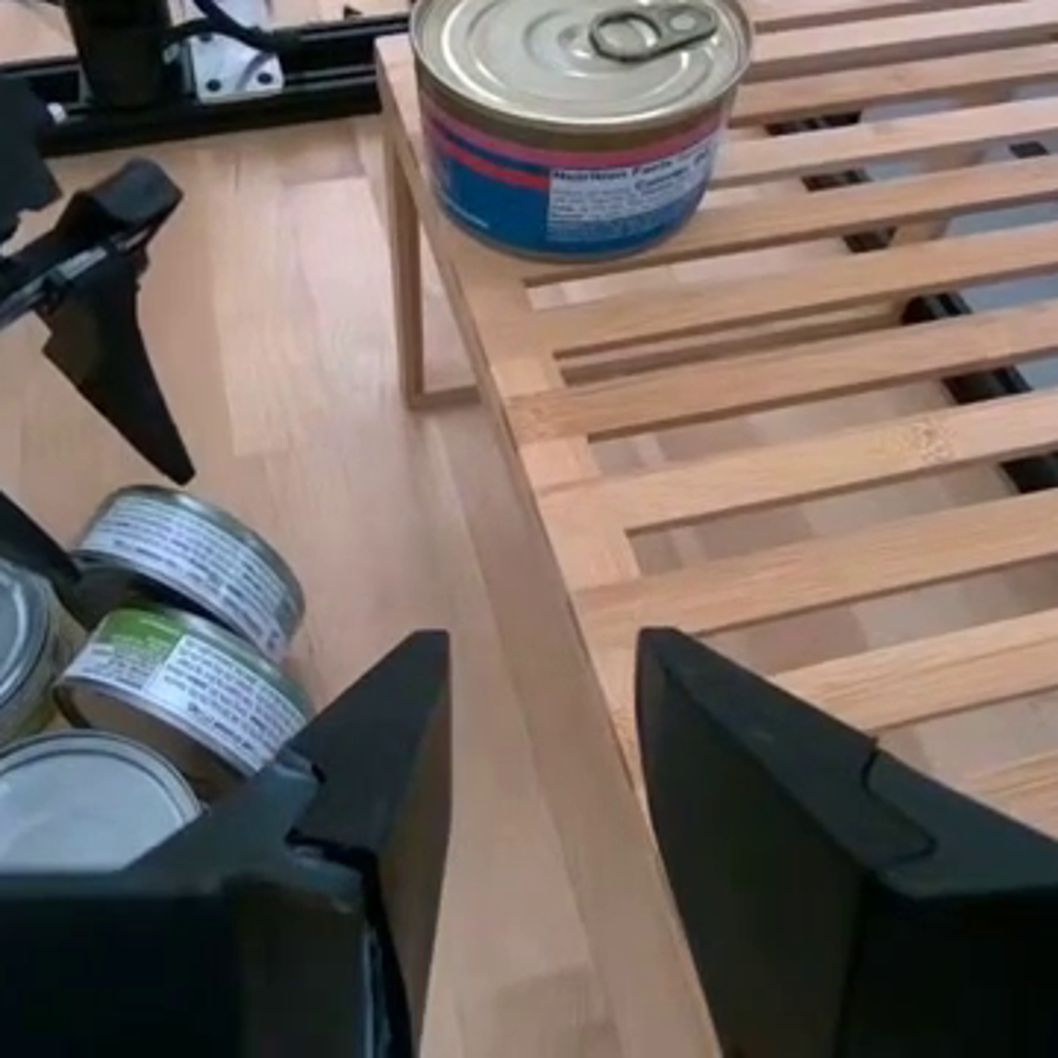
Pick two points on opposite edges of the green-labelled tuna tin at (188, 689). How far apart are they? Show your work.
True span ≈ 4.0 cm
Edge pixels: (157, 747), (223, 629)
Span in pixels = √((223 - 157)² + (747 - 629)²) = 135 px
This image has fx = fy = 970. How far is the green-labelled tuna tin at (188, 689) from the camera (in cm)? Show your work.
Distance = focal length × true span / span in pixels = 970 × 4.0 / 135 = 28.7 cm
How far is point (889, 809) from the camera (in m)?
0.07
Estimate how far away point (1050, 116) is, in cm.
28.7
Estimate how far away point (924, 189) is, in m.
0.27
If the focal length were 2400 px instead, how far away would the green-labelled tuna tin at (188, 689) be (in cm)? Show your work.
Distance = focal length × true span / span in pixels = 2400 × 4.0 / 135 = 71.1 cm
